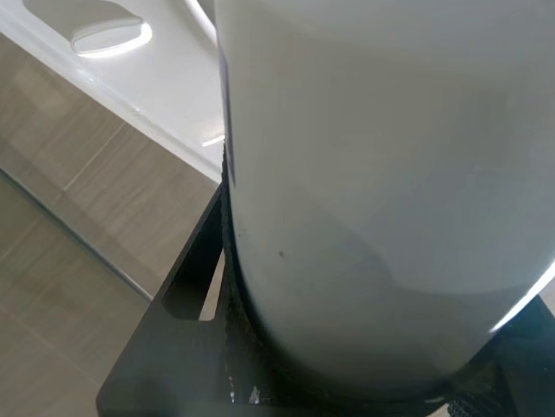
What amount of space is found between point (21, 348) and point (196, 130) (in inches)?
16.95

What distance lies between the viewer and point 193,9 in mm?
239

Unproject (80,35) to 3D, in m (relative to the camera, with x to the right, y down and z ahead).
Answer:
(-0.102, -0.090, 0.247)

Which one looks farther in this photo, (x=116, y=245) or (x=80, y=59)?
(x=116, y=245)

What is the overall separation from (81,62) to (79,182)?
0.412 meters

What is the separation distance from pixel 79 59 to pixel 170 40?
5.2 centimetres

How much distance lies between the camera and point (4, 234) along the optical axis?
597mm

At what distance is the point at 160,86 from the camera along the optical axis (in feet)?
0.840

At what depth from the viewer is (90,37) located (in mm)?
247

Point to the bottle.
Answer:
(394, 167)

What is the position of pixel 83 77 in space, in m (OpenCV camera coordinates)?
(-0.105, -0.071, 0.258)

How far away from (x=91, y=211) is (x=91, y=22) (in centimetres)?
44.9

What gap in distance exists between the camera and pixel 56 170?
0.626 m

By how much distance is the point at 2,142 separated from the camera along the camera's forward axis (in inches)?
24.10

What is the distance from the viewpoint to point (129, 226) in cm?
65.8

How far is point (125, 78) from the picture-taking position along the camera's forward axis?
256 millimetres
